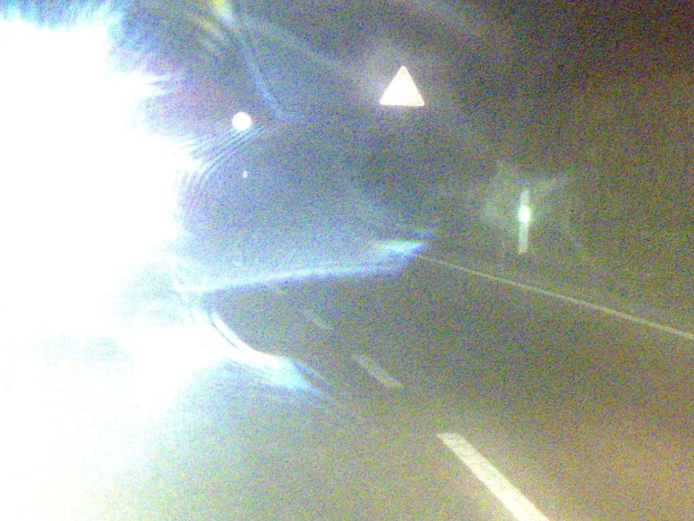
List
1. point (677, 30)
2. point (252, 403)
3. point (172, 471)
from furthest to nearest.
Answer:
1. point (677, 30)
2. point (252, 403)
3. point (172, 471)

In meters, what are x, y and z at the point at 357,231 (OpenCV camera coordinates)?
(0.19, -0.54, 50.45)

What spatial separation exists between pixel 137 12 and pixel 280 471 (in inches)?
751

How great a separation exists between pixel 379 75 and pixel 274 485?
124ft

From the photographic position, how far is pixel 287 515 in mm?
11439

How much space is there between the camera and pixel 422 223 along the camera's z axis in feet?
165

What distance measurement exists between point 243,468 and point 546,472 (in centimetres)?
152

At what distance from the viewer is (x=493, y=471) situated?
43.3 ft

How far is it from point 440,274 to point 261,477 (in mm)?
37607

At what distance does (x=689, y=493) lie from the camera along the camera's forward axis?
12.6 meters

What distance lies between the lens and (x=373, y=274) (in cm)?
5047

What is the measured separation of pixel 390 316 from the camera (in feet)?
166

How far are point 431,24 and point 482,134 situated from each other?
227 centimetres

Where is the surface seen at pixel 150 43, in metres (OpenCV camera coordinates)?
(-2.36, -2.60, 31.95)

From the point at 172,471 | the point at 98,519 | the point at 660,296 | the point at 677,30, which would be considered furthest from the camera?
the point at 677,30

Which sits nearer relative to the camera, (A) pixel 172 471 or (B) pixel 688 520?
(B) pixel 688 520

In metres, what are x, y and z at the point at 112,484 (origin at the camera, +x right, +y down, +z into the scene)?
(-1.12, 1.06, 12.68)

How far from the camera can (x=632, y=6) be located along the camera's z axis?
1992 inches

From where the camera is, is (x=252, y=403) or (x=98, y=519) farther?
(x=252, y=403)

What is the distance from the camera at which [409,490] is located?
1258 cm

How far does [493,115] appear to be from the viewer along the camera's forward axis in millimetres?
50378

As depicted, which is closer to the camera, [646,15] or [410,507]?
[410,507]

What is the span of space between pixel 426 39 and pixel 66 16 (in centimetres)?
1914
